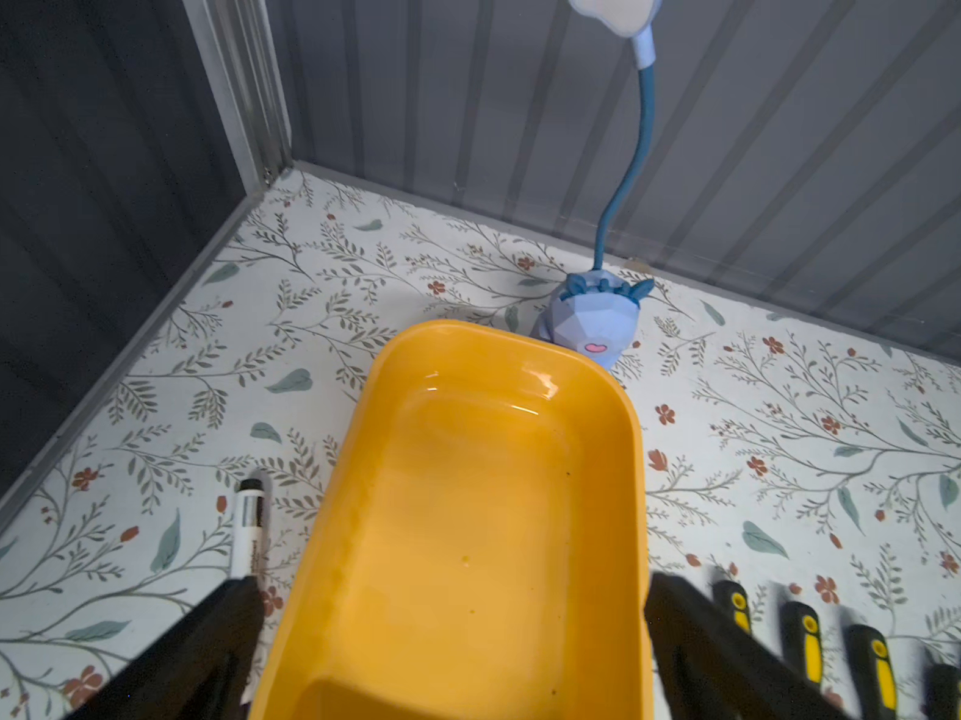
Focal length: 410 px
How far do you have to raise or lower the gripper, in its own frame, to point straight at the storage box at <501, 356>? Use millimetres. Down 32 millimeters
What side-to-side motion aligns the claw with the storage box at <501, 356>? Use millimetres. Right 37 millimeters
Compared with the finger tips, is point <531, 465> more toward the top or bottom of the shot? Top
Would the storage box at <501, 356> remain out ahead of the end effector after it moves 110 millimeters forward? Yes
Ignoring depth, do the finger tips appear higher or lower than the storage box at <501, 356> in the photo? Lower
